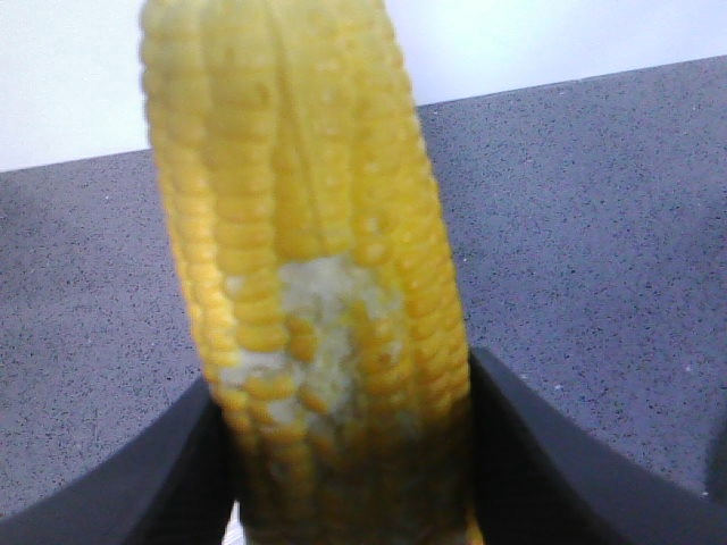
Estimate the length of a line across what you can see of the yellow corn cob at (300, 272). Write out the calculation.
Real size ≈ 4.5 cm
Edges: (184, 295), (448, 243)
Apparent size = √((448 - 184)² + (295 - 243)²) = 269 px
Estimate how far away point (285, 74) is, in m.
0.078
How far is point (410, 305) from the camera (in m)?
0.090
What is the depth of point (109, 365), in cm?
45.5
